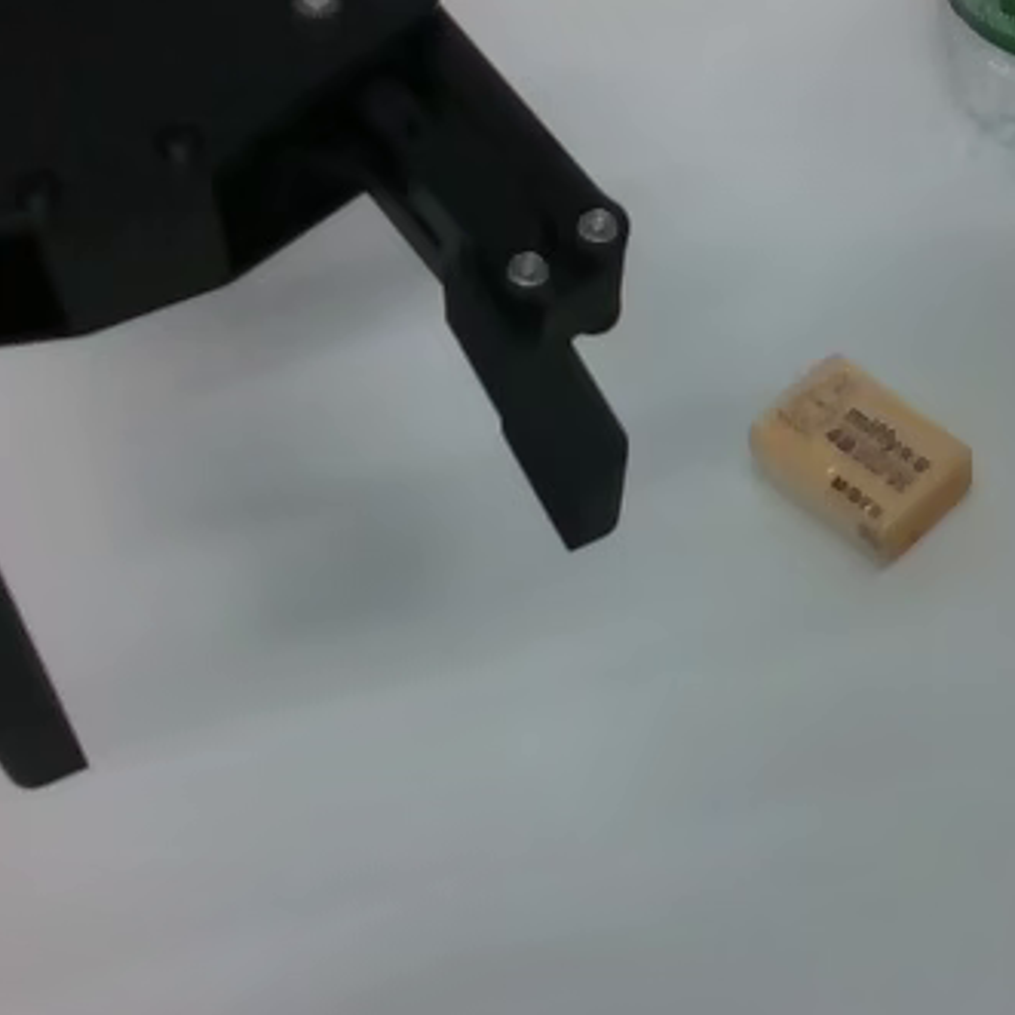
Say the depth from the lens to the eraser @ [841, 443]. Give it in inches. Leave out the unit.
12.0

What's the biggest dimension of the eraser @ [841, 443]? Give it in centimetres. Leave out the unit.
3.4

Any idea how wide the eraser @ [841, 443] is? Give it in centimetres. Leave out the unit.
2.4

